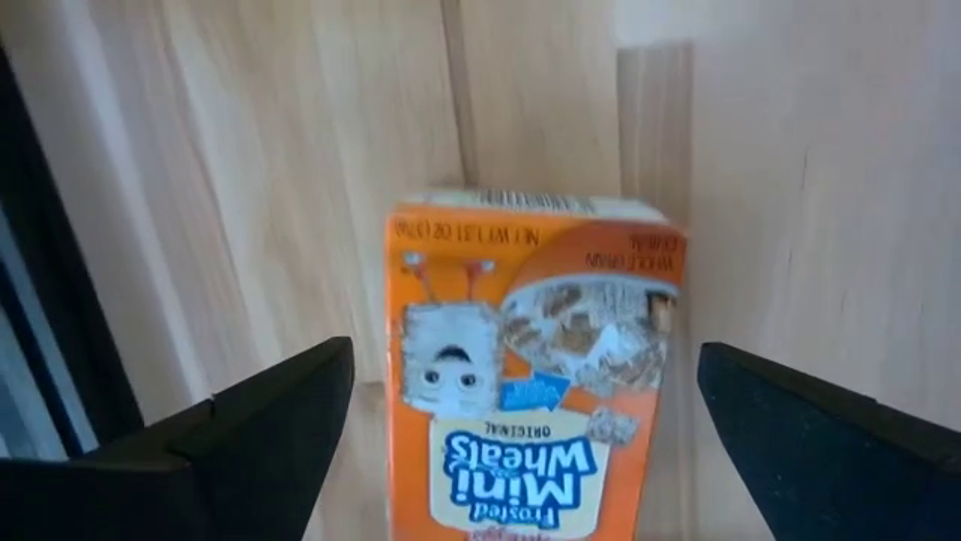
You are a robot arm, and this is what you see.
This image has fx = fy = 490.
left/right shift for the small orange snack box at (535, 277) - 0.1 in right
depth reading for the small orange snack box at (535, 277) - 4.8 in
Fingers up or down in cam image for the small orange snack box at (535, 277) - Up
